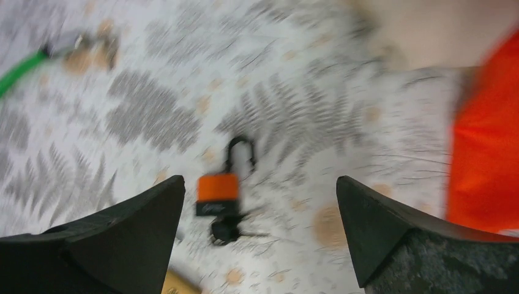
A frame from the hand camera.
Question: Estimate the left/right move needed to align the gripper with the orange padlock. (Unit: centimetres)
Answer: 4.3 cm left

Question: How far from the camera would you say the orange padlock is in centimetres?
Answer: 26.9 cm

